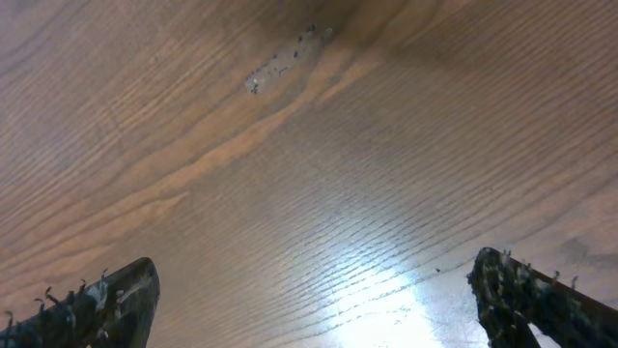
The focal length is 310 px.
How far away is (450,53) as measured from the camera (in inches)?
8.82

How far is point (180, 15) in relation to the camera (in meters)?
0.265

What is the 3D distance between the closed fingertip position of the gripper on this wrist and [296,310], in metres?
0.201

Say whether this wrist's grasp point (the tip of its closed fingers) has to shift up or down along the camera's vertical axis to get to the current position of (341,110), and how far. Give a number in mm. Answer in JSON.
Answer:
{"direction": "up", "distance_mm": 83}

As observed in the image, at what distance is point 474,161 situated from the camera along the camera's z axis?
23.0 centimetres

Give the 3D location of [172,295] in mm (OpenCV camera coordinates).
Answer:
(-130, 119, 302)

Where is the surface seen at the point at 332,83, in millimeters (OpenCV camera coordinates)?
(21, -69, 244)

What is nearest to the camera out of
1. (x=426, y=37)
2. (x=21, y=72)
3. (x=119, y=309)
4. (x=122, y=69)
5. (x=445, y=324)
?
(x=119, y=309)

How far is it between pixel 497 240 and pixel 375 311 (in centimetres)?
11.2

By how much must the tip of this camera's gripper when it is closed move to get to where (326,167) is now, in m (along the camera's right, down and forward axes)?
(0.017, -0.039, 0.159)

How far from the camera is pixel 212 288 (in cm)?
29.1

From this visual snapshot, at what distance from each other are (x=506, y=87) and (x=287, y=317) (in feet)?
0.831

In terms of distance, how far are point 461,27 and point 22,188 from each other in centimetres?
43.8

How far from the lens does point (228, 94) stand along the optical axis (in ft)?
0.866

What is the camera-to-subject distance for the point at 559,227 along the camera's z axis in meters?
0.223

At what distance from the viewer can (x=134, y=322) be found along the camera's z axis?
8.5 centimetres

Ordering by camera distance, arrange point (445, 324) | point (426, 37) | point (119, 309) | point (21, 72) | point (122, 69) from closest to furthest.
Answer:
1. point (119, 309)
2. point (426, 37)
3. point (445, 324)
4. point (122, 69)
5. point (21, 72)

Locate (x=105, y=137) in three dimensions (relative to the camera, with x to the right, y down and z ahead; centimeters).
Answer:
(-19.1, -3.3, 29.6)

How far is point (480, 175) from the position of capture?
9.06 inches

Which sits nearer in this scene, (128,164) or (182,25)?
(182,25)

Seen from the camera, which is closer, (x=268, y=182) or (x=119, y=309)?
(x=119, y=309)

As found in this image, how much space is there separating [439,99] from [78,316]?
23.5cm

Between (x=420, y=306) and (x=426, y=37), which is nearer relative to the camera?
(x=426, y=37)

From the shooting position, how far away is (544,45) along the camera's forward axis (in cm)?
21.1

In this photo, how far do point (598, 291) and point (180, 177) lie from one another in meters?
0.339

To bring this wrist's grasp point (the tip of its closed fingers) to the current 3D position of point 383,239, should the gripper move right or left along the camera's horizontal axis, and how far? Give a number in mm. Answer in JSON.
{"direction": "right", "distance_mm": 62}
